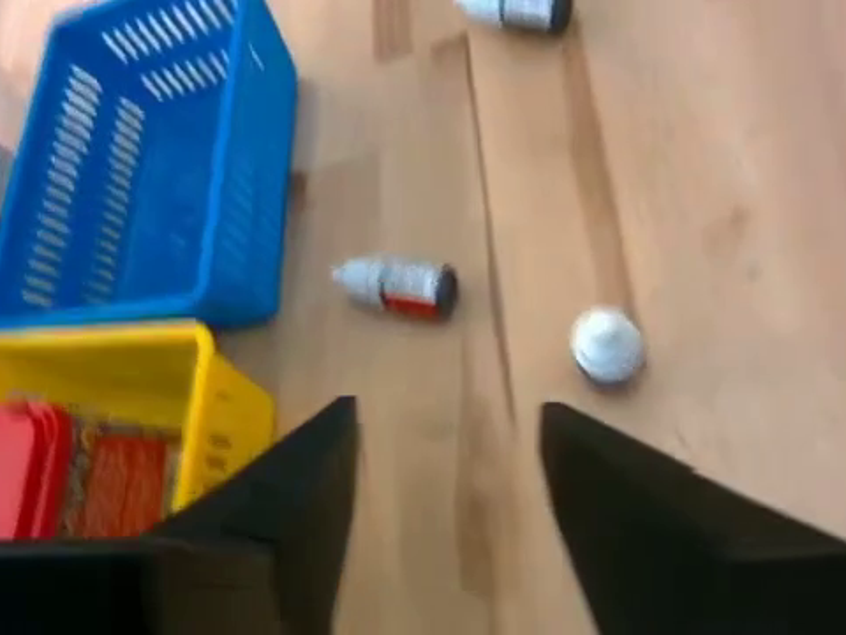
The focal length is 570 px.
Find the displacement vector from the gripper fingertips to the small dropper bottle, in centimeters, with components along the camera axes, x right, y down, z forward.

(-1.0, -3.1, 8.9)

